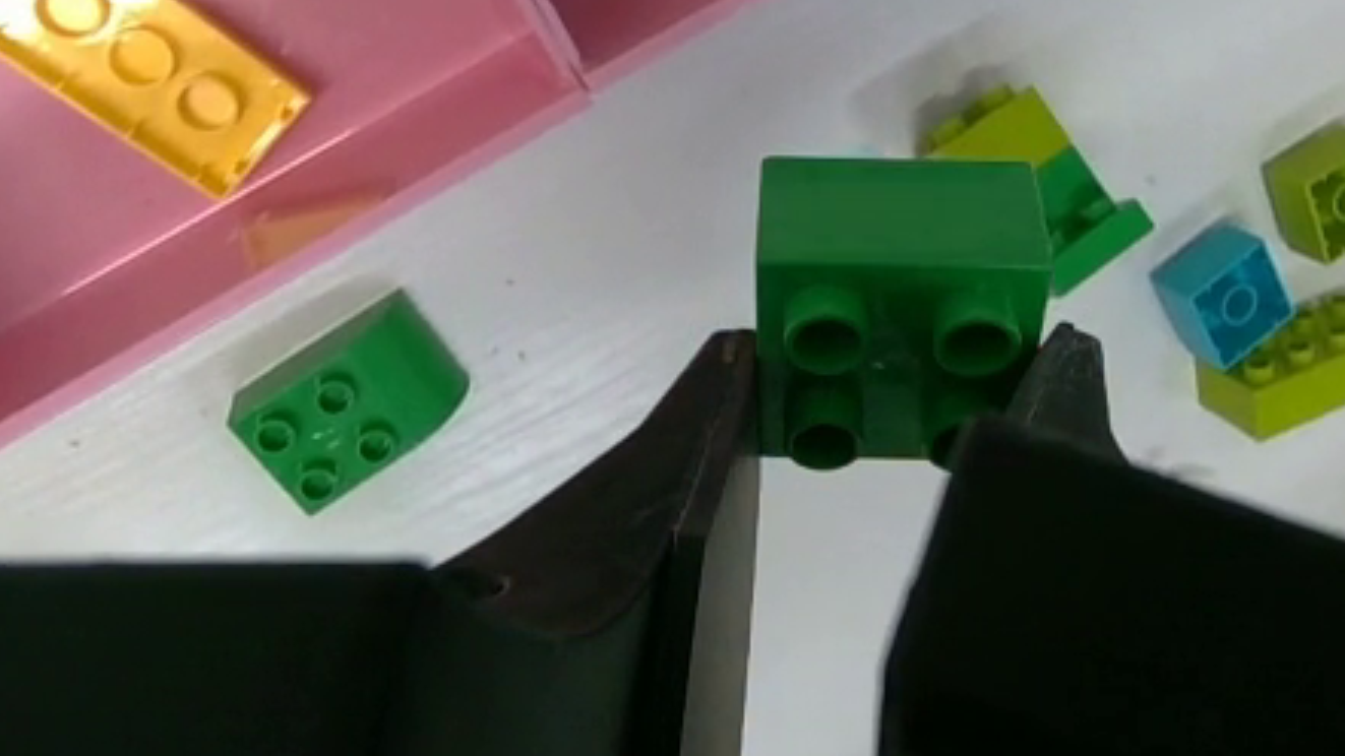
Could you tell me the width of the dark green lego near (x=901, y=269)? Reply in plain English.
=> The dark green lego near (x=901, y=269) measures 3.2 cm across.
the cyan lego near (x=1224, y=297) how wide
Reply in plain English.
=> The real-world width of the cyan lego near (x=1224, y=297) is close to 3.7 cm.
Distance, the cyan lego near (x=1224, y=297) to the curved green brick near (x=1334, y=199)? Reply in plain English.
=> The vector from the cyan lego near (x=1224, y=297) to the curved green brick near (x=1334, y=199) has a length of 4.8 cm.
Quick one: depth of the dark green lego near (x=901, y=269)? Reply in plain English.
=> Measured from the camera, the dark green lego near (x=901, y=269) is 12.9 cm away.
Depth of the curved green brick near (x=1334, y=199) from the viewer? Reply in plain English.
=> Judging by eye, the curved green brick near (x=1334, y=199) is 37.9 cm from the camera.
